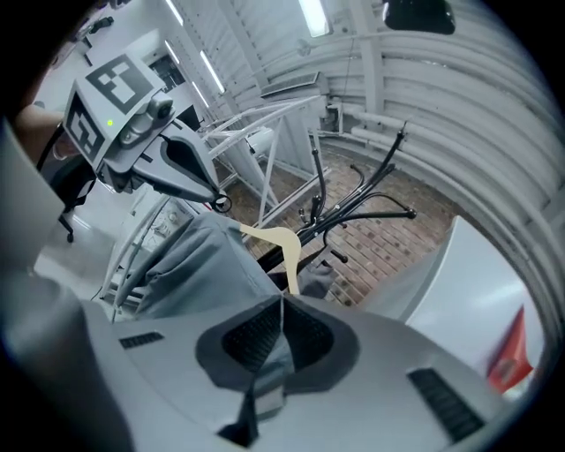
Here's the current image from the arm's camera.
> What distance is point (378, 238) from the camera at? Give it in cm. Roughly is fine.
75 cm
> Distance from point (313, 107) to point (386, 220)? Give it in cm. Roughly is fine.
145 cm
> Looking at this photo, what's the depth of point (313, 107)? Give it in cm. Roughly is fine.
122 cm
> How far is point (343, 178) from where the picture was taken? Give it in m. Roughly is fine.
1.10 m
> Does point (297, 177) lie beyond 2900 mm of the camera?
nope
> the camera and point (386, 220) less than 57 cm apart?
nope
